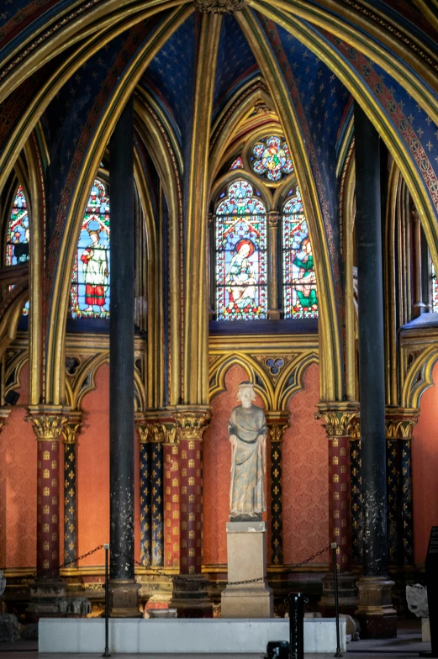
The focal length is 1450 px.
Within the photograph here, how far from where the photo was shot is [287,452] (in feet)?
92.0

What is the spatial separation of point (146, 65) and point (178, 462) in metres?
7.72

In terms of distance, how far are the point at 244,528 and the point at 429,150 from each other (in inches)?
250

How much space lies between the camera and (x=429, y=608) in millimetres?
18766

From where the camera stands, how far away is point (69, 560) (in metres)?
27.0

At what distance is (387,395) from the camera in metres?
26.9

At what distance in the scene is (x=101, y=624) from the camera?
20.2 metres

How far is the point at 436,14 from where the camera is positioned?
19344mm

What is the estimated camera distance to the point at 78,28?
65.0ft

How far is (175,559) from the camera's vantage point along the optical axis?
27.1 metres

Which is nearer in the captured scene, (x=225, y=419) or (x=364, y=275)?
(x=364, y=275)

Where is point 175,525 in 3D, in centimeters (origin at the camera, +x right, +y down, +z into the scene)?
(-82, 368, 2723)

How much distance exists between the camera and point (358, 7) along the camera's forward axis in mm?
20016

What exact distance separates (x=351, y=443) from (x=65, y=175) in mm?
7482

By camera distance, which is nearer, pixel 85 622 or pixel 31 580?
pixel 85 622

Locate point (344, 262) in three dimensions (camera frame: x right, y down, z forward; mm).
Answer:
(2234, -1192, 25891)

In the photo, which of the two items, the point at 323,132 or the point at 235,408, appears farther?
the point at 323,132

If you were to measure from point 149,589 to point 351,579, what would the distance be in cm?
440

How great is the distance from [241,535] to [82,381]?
7.36 metres

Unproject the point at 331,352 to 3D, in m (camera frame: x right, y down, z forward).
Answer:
(1.99, 0.41, 25.66)

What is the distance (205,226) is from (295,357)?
141 inches
